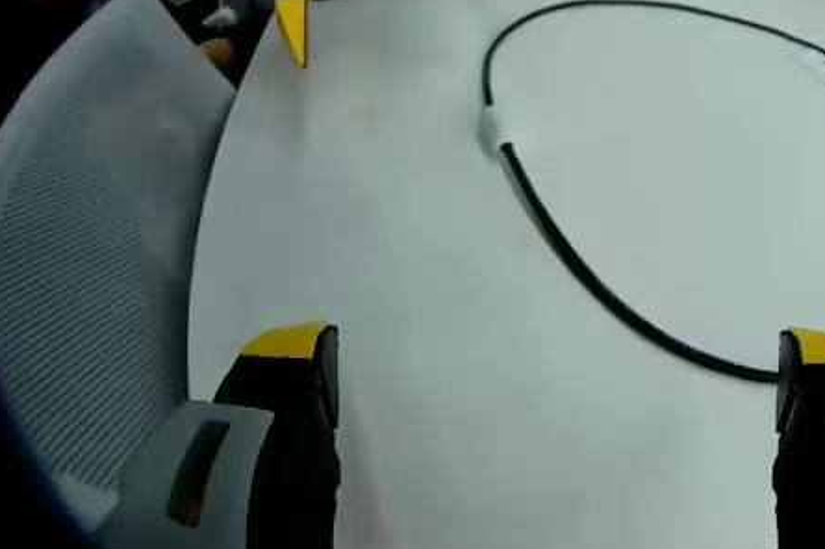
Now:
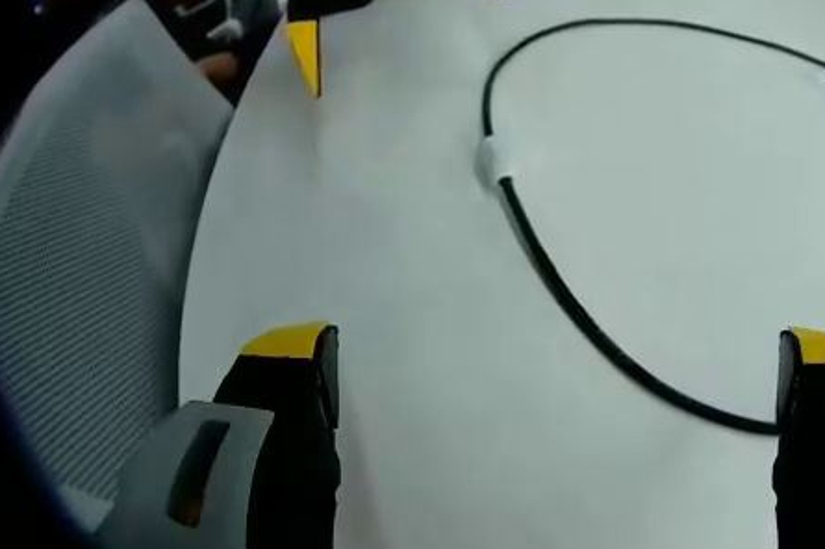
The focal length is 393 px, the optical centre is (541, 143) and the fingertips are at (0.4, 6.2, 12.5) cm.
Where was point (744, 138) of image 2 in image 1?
[733, 111]
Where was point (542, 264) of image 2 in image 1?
[545, 223]
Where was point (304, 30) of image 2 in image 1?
[293, 3]
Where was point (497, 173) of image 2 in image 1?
[498, 140]
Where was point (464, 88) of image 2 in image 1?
[457, 66]
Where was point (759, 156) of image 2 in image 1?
[747, 129]
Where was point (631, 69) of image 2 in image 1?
[624, 47]
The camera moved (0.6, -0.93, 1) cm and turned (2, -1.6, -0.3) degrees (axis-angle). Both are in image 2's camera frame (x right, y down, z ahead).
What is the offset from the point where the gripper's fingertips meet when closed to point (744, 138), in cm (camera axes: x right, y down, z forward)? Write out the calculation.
Same point in image 1: (733, 111)
Lens distortion: large, but it mostly cancels out here
Without the rotation = (733, 111) rotated by (-2, 1.6, 0.3) degrees = (746, 125)
Shift in y = 125 - 138 = -13 px
Pixels from centre = 125 - 143 = -18 px
Depth = (focal length * move down - pixels from centre * move ahead) / shift = (393 * (-0.93) - (-18) * 1) / (-13) = (-365.49 - (-18)) / (-13) = -347.49 / (-13) = 26.7 cm
Right of the camera ~ 15.2 cm
Down from the camera ~ -0.4 cm
Offset = (right, down, depth) - fingertips = (15.2, -0.4, 26.7) - (0.4, 6.2, 12.5) = (14.8, -6.6, 14.2) cm
Between the fingers? no
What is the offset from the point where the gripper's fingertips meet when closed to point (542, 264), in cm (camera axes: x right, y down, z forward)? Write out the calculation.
Same point in image 1: (545, 223)
Lens distortion: too large to triangulate
Depth ~ 19.2 cm
Right of the camera ~ 0.0 cm
Down from the camera ~ 6.1 cm
Offset = (right, down, depth) - fingertips = (0.0, 6.1, 19.2) - (0.4, 6.2, 12.5) = (-0.4, -0.1, 6.7) cm
Between the fingers? no
